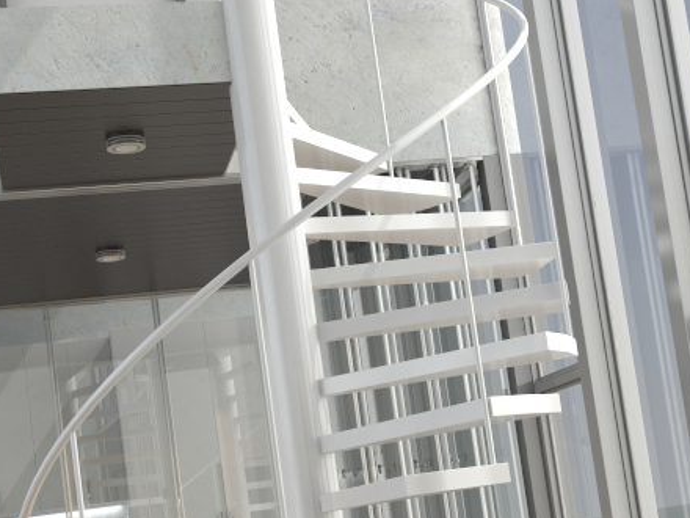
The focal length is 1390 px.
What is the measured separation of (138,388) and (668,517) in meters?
4.44

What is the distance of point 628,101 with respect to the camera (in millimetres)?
5170

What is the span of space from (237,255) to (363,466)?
2209mm

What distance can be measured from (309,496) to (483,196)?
228 centimetres

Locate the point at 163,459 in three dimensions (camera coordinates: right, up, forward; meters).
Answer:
(-1.12, -1.25, 8.71)

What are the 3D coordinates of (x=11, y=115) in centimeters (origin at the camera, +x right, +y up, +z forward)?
(-118, 51, 513)

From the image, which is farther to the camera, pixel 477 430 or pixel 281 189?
pixel 477 430

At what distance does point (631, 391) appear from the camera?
5.35 meters

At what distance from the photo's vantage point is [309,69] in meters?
6.47

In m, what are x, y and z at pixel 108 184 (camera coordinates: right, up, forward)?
(-1.02, 0.32, 6.18)

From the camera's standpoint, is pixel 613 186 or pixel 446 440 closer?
pixel 613 186

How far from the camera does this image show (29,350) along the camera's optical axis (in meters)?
8.66

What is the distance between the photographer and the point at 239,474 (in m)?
8.75

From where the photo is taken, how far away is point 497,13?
6512 millimetres

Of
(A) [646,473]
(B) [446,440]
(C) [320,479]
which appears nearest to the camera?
(C) [320,479]

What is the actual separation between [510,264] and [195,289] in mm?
4163

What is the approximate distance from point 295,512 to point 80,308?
4.32 m

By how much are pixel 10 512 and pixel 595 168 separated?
4.60 metres

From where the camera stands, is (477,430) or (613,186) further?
(477,430)

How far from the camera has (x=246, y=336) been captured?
29.3 ft

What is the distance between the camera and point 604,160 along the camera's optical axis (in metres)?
5.43

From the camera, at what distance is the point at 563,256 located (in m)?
5.63

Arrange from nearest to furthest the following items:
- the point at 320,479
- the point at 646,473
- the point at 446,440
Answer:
the point at 320,479 → the point at 646,473 → the point at 446,440
